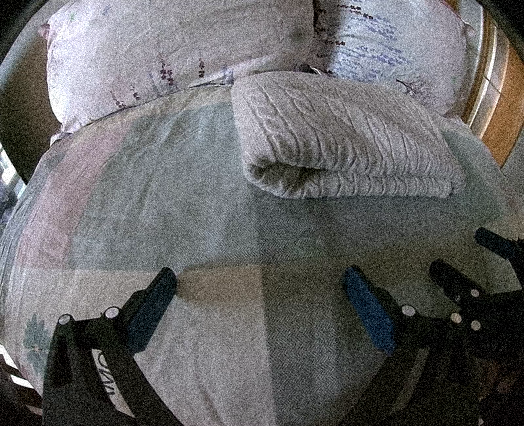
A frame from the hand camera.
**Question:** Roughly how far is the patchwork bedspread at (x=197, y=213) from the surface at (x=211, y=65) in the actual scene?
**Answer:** approximately 25.5 cm

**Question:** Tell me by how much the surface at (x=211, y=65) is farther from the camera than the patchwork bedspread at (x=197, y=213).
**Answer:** approximately 10.4 cm

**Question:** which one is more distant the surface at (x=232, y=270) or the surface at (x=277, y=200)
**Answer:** the surface at (x=277, y=200)

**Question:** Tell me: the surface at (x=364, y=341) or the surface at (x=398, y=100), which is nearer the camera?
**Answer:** the surface at (x=364, y=341)

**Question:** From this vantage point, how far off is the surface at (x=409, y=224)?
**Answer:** approximately 12.8 cm

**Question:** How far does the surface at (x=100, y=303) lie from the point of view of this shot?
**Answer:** approximately 9.2 cm

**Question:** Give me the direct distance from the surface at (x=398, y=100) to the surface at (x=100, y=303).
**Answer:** approximately 33.2 cm

